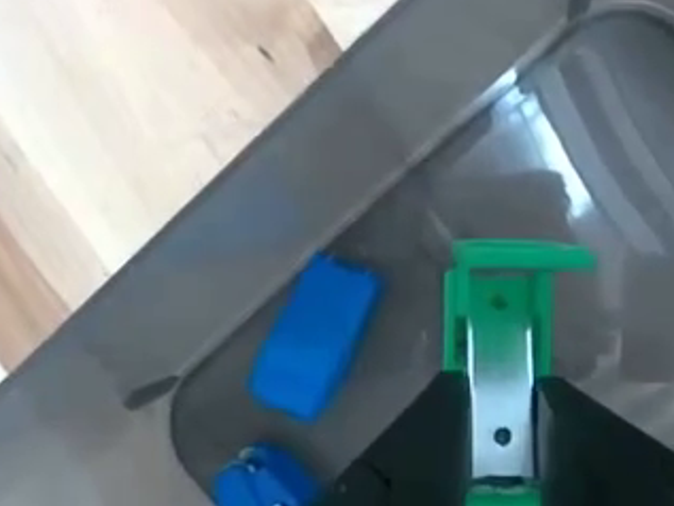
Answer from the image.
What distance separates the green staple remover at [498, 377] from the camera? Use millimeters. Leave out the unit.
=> 105
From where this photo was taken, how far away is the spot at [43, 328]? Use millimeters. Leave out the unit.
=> 208
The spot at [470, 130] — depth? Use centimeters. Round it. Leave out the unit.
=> 18
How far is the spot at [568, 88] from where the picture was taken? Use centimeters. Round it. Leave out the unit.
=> 17
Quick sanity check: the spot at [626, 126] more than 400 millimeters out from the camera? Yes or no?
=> No.
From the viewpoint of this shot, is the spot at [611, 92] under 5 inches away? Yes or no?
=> No.
